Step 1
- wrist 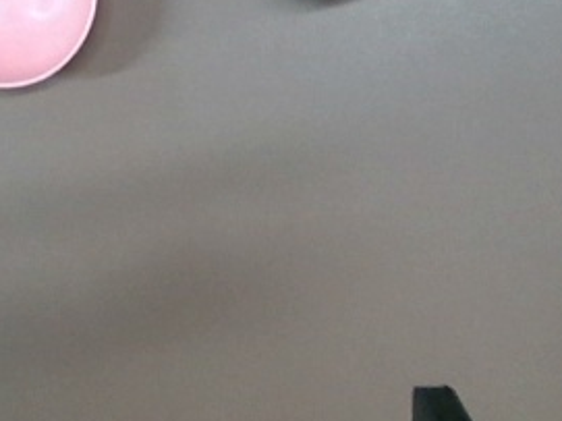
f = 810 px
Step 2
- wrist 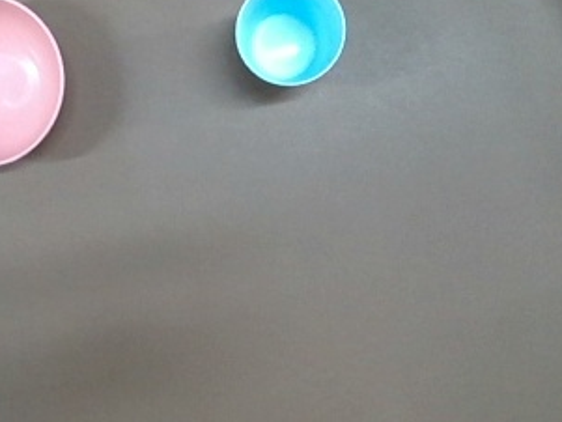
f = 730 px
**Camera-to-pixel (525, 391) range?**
About 629 mm.

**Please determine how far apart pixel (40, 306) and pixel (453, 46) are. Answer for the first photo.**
approx 365 mm

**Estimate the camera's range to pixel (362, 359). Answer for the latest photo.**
Roughly 618 mm from the viewpoint.

